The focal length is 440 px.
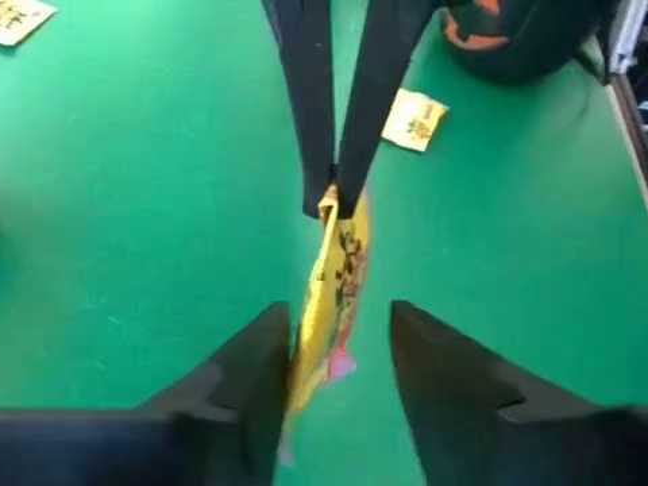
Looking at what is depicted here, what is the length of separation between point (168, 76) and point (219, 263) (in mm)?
225

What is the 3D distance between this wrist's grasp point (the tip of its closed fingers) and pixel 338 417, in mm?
209

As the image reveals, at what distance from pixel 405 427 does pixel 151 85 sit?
0.387m

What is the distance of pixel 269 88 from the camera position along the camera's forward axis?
17.56 inches

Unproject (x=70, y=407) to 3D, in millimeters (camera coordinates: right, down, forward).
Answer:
(-167, 108, 278)

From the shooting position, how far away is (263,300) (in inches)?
13.01

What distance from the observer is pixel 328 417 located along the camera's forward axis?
0.964 feet

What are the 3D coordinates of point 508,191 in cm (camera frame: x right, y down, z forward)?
(17.0, -4.8, 41.2)

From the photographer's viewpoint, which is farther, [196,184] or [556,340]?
[196,184]

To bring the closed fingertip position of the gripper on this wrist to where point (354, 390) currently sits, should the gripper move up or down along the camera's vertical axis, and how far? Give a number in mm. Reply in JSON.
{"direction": "down", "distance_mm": 83}

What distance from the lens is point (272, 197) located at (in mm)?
379

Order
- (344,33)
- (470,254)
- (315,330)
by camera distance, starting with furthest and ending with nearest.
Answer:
(344,33) → (470,254) → (315,330)

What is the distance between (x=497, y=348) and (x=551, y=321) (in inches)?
2.13

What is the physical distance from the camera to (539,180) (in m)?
0.423

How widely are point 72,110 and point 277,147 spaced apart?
0.199 metres

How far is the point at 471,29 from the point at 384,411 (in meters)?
0.374

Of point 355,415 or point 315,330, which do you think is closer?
point 315,330

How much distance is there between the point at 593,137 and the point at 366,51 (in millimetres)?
463

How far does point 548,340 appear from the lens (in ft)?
1.120

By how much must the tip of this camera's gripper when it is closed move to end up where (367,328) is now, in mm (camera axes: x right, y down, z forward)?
(27, 44, 219)

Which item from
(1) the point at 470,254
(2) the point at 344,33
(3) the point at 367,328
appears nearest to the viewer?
(3) the point at 367,328

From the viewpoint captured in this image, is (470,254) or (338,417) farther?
(470,254)

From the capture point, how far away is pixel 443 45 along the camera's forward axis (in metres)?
0.512

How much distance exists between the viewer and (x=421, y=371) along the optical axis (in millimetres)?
85

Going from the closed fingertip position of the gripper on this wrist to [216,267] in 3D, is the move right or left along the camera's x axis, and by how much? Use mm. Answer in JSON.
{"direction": "left", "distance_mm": 90}

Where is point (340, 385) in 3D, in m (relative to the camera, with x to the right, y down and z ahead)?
(0.012, 0.100, 0.306)

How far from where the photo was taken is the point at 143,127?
1.323 feet
